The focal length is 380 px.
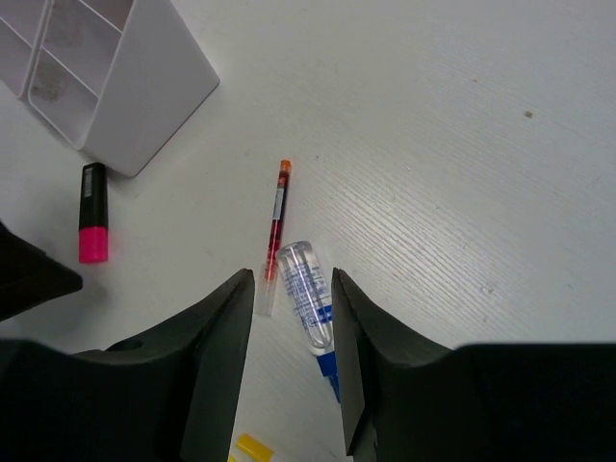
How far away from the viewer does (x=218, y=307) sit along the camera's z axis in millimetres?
102

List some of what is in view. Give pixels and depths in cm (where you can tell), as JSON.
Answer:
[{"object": "clear-blue tube", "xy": [308, 298]}, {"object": "red pen", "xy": [276, 231], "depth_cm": 33.7}]

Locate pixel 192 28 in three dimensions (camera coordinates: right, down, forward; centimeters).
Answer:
(-13.1, -23.4, 42.0)

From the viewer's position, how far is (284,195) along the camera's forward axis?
1.134 ft

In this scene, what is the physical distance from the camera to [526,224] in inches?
11.89

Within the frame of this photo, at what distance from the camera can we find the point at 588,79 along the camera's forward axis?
1.044 feet

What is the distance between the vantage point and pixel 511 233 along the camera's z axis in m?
0.303

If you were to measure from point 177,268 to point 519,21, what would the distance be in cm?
39.1

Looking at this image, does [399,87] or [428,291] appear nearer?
[428,291]

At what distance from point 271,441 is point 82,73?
388 millimetres

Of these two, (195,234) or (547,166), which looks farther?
(195,234)

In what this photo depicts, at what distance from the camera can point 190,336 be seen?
8.2 centimetres

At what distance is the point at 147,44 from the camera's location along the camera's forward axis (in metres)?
0.303

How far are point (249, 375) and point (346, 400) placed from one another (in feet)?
0.791

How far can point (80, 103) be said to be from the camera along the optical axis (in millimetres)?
388

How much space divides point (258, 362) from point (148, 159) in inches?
9.11

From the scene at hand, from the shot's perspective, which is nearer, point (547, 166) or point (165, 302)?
point (547, 166)

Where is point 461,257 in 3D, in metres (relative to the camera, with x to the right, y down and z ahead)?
(0.125, 0.017, 0.307)
